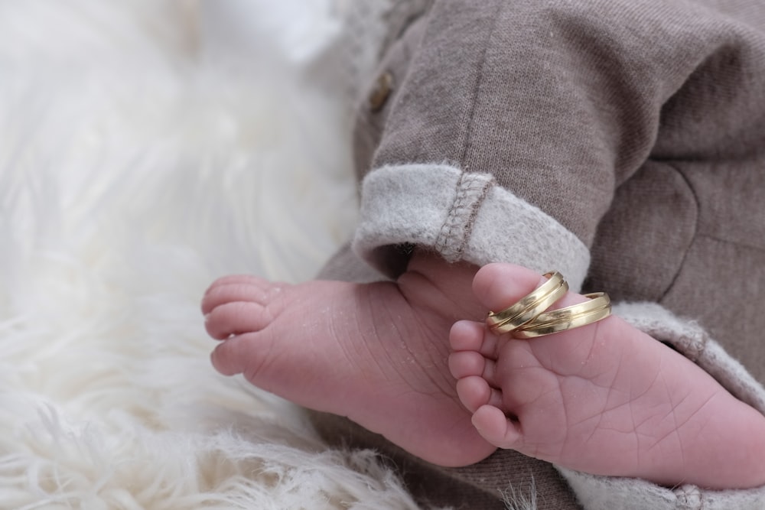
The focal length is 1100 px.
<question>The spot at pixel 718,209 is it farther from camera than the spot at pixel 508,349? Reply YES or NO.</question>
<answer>YES</answer>
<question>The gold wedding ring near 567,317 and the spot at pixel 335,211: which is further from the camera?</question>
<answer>spot at pixel 335,211</answer>
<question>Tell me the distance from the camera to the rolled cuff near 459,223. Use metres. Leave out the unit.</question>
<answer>0.249</answer>
